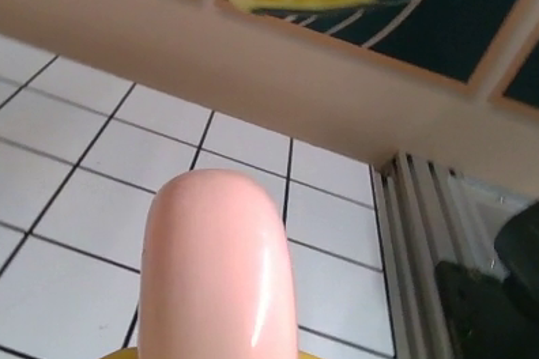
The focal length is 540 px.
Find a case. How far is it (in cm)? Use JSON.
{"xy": [215, 320], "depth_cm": 6.2}
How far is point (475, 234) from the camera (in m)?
0.589
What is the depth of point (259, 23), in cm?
65.1
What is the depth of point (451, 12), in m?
0.604
